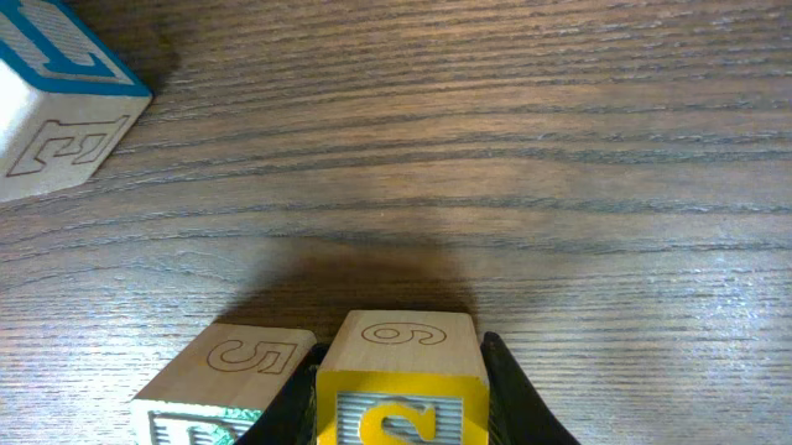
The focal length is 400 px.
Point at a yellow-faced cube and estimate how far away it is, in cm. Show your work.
Position in the image: (402, 383)
Edge pixels: (317, 377), (486, 377)
Size in pixels = 486 - 317 = 169 px
Physical size ≈ 3.1 cm
Distance = focal length * physical size / size in pixels = 400 * 3.1 / 169 = 7.3 cm
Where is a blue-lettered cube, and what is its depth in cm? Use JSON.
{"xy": [76, 100], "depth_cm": 7.3}
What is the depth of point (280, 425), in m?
0.06
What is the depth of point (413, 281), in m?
0.10
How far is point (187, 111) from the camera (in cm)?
9.4
